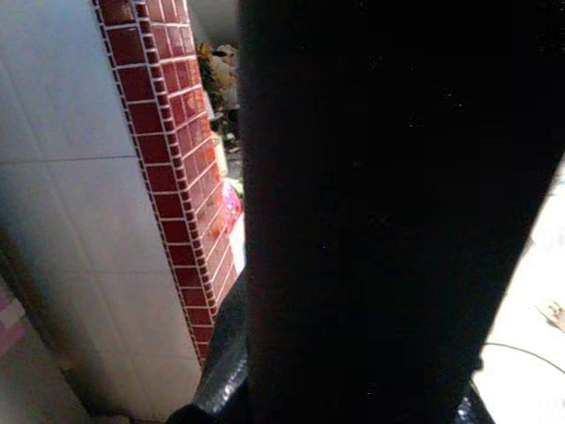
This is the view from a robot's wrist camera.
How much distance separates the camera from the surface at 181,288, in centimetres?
roughly 64.5 cm
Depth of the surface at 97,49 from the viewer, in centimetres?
roughly 47.7 cm
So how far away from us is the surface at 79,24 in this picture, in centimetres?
roughly 46.8 cm
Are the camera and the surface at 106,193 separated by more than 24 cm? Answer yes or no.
yes
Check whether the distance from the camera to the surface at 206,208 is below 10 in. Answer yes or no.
no
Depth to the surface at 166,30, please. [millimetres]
roughly 501 mm
